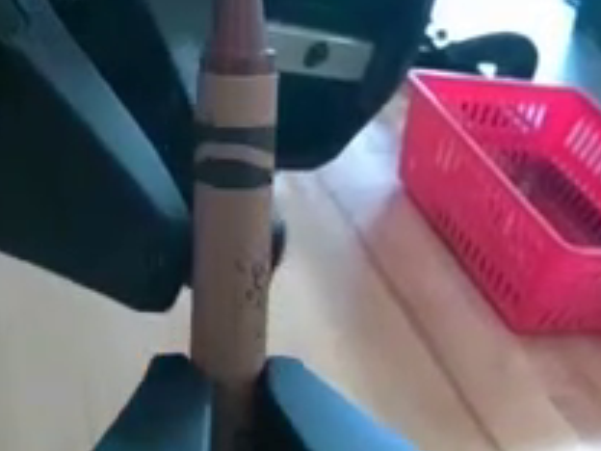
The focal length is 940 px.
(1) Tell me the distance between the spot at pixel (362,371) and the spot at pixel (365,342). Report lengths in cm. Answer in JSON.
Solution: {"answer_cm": 2.0}
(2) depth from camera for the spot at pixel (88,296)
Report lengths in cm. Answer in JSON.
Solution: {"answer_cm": 37.0}
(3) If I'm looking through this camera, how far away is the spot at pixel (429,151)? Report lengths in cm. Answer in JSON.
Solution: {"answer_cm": 48.9}
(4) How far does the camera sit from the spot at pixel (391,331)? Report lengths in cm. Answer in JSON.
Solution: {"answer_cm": 41.2}
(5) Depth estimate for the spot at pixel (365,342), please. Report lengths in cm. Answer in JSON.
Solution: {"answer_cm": 40.1}
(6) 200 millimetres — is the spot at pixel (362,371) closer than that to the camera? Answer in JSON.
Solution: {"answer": false}
